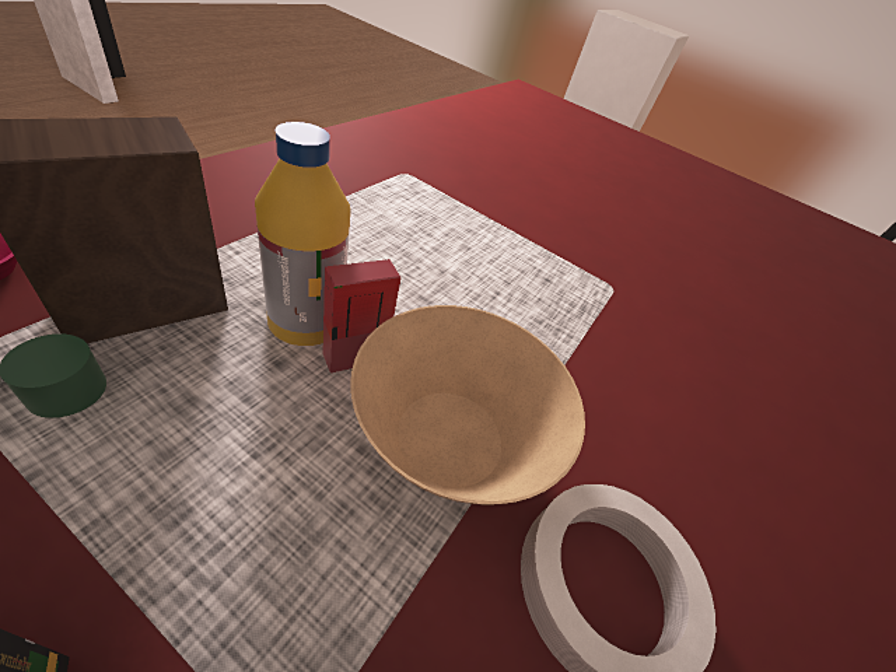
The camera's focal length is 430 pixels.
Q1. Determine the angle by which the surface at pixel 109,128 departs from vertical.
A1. approx. 90 degrees

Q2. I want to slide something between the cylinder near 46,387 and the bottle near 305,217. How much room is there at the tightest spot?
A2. approx. 4 inches

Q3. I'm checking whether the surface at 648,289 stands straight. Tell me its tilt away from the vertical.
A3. approx. 90 degrees

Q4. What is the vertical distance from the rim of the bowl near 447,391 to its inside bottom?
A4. approx. 2 inches

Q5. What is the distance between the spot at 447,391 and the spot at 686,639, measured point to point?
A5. approx. 8 inches

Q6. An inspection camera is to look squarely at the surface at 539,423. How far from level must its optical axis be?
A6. approx. 31 degrees

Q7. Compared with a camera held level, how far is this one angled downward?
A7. approx. 44 degrees

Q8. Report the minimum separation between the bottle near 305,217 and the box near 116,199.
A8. approx. 1 inch

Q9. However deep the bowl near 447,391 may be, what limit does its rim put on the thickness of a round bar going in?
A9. approx. 6 inches

